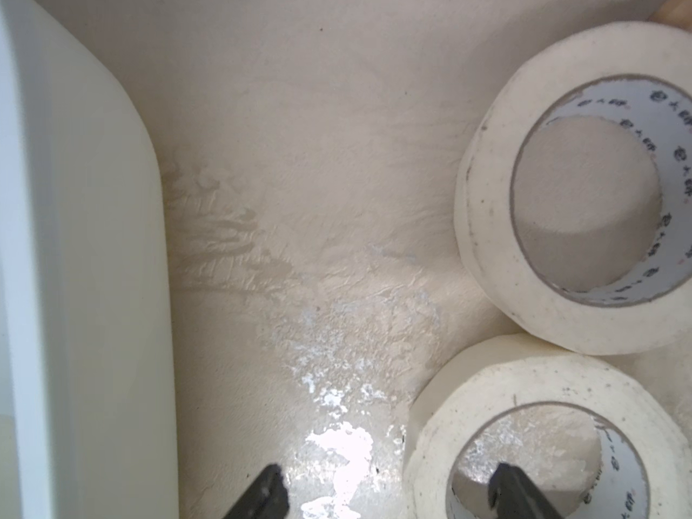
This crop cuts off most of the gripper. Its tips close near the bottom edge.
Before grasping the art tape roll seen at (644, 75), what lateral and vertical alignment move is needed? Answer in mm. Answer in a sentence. Before approaching the art tape roll seen at (644, 75), the arm must first move 92 millimetres to the right and 92 millimetres up.
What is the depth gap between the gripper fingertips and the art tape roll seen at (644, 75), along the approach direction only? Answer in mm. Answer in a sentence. The art tape roll seen at (644, 75) lies ahead of the gripper tips, along the gripper axis, by 90 millimetres.
